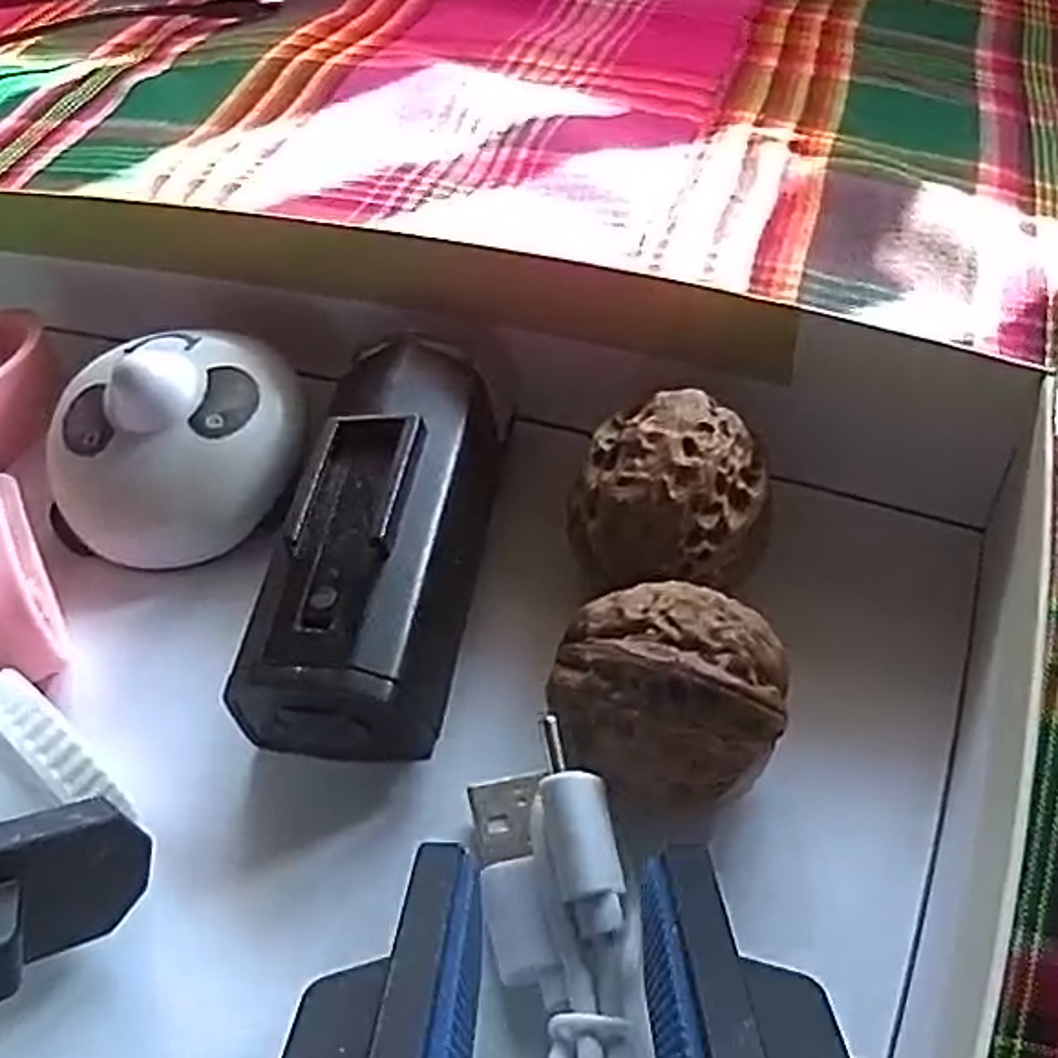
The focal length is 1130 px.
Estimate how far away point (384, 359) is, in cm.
16.7
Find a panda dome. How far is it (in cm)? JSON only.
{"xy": [176, 443], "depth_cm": 16.6}
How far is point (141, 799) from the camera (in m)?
0.149
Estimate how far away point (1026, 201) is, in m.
0.239
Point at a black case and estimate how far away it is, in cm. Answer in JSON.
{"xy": [364, 571], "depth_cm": 14.5}
